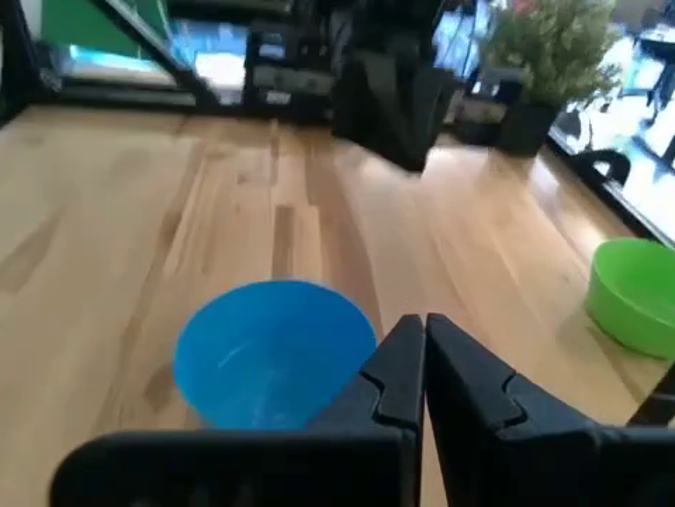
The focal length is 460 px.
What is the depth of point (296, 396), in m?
0.297
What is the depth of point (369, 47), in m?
0.286
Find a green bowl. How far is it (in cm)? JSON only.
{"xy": [658, 295], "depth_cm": 43.2}
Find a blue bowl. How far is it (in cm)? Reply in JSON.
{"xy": [277, 342], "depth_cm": 32.3}
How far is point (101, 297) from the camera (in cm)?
34.4
